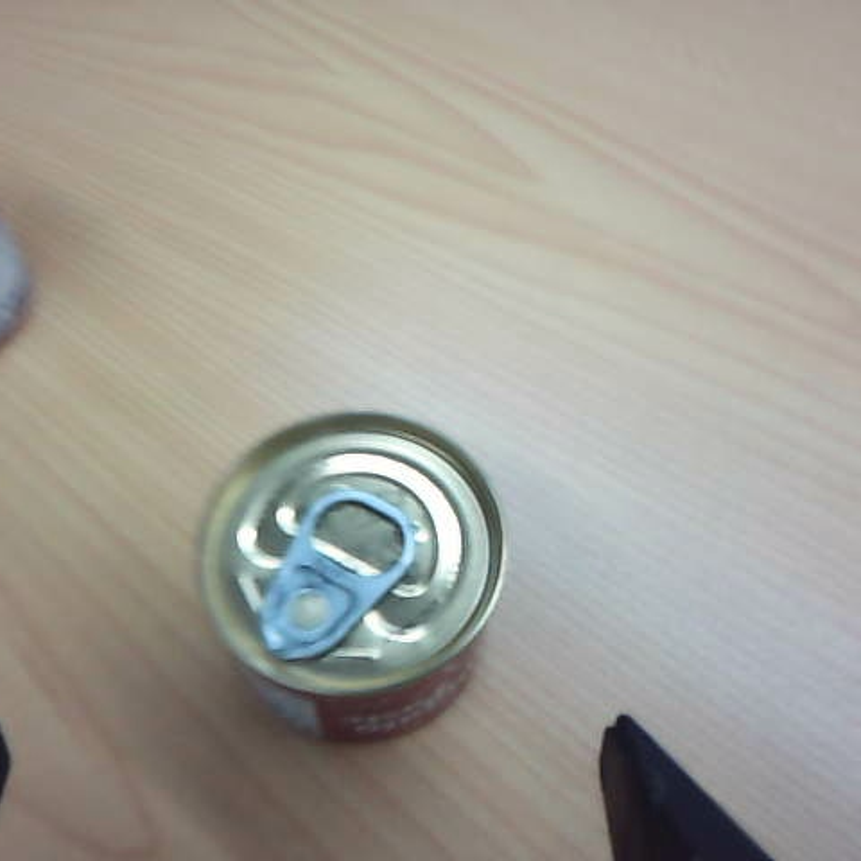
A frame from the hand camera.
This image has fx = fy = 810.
> How far across, left or right, is the short dark-labelled tin can @ column 356, row 537 from the jaws? Tell me briefly.
Roughly 0.3 centimeters to the right for the short dark-labelled tin can @ column 356, row 537.
> The short dark-labelled tin can @ column 356, row 537: how far in front of the fingers, along the direction the hand points? Tell me briefly.
Looks like 5.5 centimeters.
